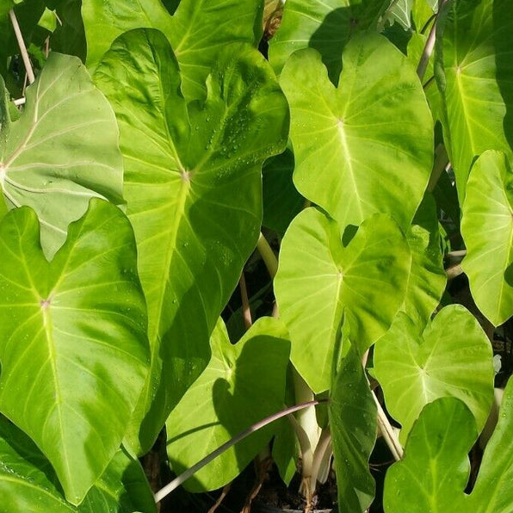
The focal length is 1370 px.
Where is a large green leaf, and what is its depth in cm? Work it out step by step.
Location: (188, 193)
Endpoints: (147, 447), (166, 40)
Apparent size = √((166 − 147)² + (447 − 40)²) = 407 px
True size ≈ 57.4 cm
Distance = focal length × true size ÷ apparent size = 1370 × 57.4 ÷ 407 = 193.2 cm
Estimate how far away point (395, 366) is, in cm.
222.3
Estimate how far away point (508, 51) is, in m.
2.184
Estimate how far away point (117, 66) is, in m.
1.926
